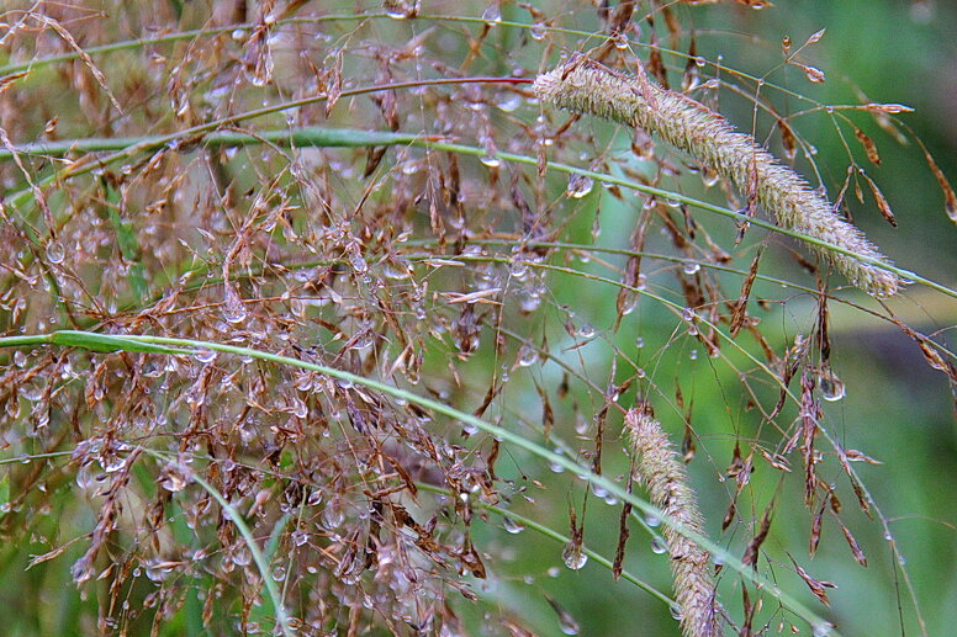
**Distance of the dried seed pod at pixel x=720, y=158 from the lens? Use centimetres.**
23.1

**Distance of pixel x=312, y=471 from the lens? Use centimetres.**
25.3

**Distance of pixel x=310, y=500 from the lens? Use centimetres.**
25.3

